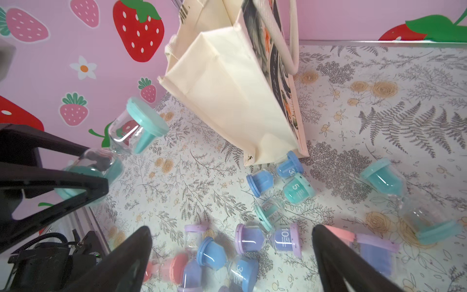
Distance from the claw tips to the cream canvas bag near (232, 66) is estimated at 16.5 centimetres.
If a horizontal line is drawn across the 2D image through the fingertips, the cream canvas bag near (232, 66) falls above it.
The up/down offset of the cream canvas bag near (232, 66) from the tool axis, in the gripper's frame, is 7.7 centimetres up.
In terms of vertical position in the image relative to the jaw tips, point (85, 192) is further up.
